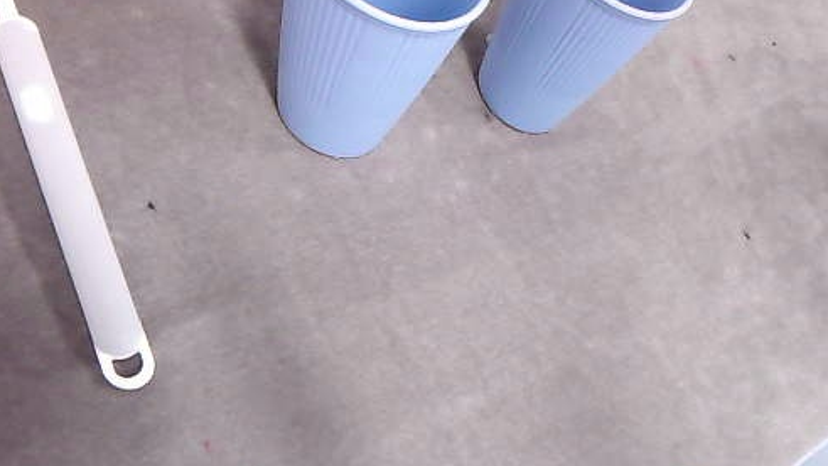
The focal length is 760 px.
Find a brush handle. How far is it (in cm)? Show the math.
Position in the image: (63, 200)
Endpoints: (6, 18), (136, 387)
Apparent size = sqrt((136 - 6)**2 + (387 - 18)**2) = 391 px
Physical size ~ 16.5 cm
Distance from the camera = focal length * physical size / apparent size = 760 * 16.5 / 391 = 32.1 cm
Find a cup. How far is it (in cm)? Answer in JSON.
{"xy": [575, 32], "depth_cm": 35.5}
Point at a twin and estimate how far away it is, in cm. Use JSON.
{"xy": [361, 49], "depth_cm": 30.4}
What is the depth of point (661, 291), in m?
0.439
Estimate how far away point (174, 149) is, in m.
0.352
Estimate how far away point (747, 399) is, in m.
0.435
